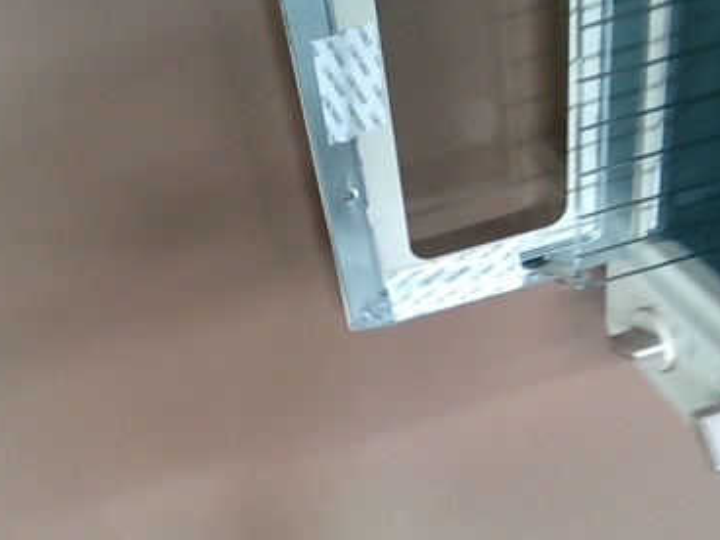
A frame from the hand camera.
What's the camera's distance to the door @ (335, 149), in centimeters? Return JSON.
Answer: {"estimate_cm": 36.9}
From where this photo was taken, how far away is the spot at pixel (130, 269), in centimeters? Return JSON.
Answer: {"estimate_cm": 40.8}
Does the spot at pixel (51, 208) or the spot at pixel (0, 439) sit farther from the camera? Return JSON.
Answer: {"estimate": "spot at pixel (0, 439)"}
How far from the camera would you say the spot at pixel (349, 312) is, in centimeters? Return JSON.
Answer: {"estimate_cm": 42.1}
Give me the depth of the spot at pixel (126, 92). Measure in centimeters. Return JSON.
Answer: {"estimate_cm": 36.1}
